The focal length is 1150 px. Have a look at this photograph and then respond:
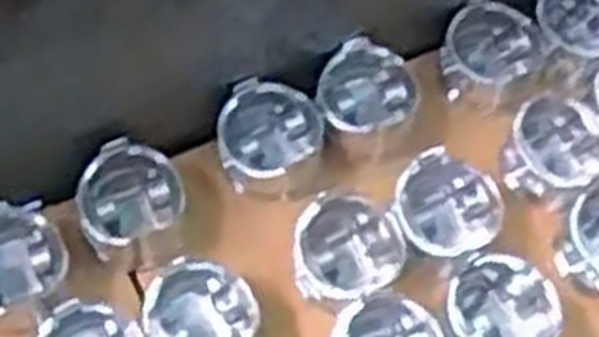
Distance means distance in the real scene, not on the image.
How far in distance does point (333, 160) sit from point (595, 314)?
21.4 cm

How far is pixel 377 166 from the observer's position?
2.785 ft

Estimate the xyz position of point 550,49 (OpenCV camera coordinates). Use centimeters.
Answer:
(19.4, -9.2, 89.3)

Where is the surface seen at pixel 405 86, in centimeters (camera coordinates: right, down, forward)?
(7.7, -6.0, 84.4)

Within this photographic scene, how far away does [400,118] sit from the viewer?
2.769 feet

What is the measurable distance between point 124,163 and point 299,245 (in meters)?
0.136

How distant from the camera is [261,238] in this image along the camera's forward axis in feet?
2.733

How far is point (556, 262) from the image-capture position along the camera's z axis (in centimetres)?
84.4

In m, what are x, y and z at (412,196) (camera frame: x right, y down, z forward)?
(0.080, 0.020, 0.826)

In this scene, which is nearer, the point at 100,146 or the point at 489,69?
the point at 100,146

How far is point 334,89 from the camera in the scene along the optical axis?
862mm

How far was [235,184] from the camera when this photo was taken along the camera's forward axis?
33.58 inches

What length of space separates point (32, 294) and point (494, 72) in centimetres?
38.4

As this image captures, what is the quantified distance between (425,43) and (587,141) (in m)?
0.146

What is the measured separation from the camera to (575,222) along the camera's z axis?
80.8cm

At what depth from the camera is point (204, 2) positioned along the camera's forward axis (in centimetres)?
70.5

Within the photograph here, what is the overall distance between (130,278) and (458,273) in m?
0.229

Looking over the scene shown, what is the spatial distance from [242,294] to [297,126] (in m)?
0.141

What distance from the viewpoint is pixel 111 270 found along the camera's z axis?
0.827m
